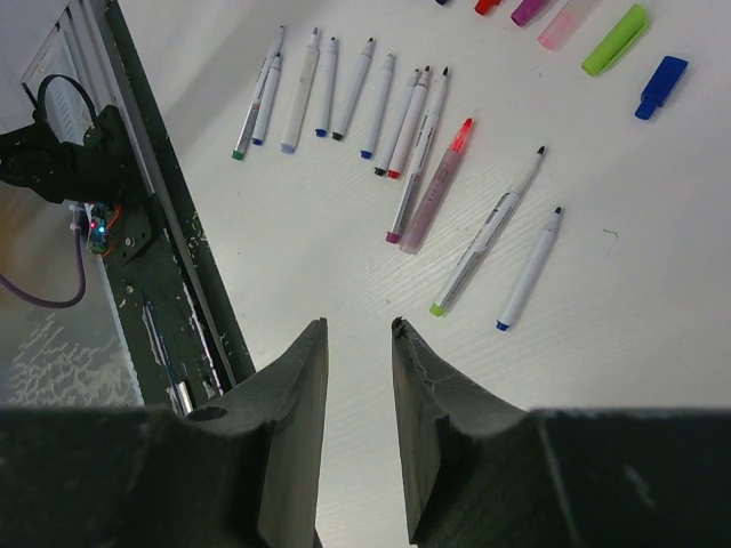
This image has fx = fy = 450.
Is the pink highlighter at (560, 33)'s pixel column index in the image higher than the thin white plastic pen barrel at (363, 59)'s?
Yes
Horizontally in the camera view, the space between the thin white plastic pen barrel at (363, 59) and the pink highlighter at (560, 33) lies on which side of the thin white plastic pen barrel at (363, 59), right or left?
Right
